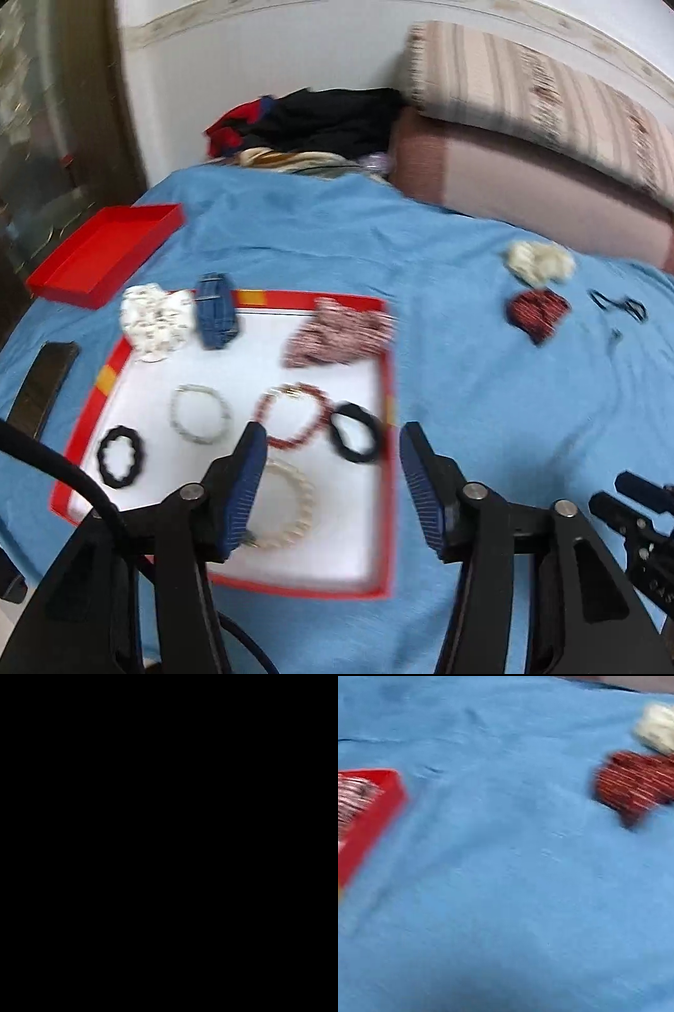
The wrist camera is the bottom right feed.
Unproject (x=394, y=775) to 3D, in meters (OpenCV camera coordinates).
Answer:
(-0.093, -0.061, 0.315)

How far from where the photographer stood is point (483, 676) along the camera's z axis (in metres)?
0.54

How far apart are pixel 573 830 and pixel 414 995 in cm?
15.8

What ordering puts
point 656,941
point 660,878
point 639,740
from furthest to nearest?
point 639,740 → point 660,878 → point 656,941

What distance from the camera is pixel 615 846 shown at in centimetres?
26.1

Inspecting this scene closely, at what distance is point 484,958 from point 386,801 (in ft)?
0.54

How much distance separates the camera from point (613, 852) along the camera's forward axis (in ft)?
0.84

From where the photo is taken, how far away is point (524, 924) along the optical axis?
8.71 inches

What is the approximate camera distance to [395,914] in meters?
0.24

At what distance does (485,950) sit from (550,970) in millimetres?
39

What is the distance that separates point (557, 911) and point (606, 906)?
0.03m

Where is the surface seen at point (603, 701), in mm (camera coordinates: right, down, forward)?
(120, -185, 460)

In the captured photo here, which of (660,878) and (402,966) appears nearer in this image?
(402,966)

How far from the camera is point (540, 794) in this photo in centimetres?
31.2

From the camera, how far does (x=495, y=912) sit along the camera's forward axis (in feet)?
0.76

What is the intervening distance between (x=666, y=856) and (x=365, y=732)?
39.3 cm

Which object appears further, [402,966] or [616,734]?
[616,734]

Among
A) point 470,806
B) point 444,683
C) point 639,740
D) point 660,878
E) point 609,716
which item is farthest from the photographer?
point 444,683

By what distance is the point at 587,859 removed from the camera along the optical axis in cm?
25.5

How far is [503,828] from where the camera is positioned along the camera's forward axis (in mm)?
285

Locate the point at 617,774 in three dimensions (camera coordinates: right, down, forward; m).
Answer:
(0.084, -0.055, 0.284)

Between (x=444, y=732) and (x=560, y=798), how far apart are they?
188mm

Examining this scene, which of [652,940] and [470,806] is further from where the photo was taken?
[470,806]
